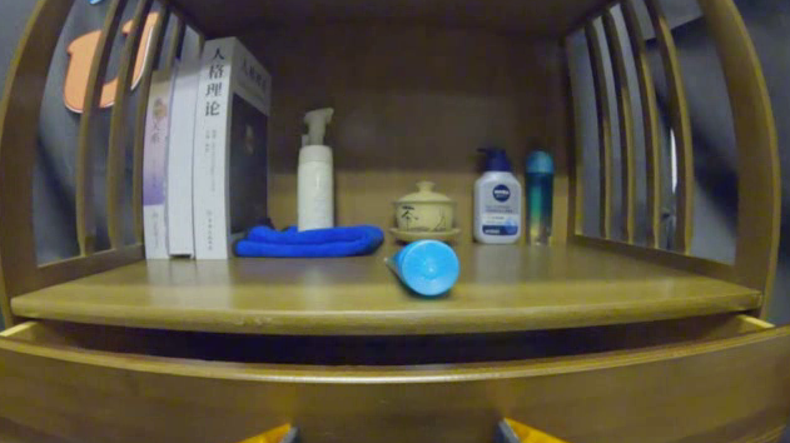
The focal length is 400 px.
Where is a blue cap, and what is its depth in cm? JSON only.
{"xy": [427, 262], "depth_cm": 21.8}
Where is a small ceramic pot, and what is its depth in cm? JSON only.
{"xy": [427, 205], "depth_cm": 45.3}
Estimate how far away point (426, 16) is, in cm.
44.8
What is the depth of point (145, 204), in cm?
36.4
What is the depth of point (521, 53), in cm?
48.1
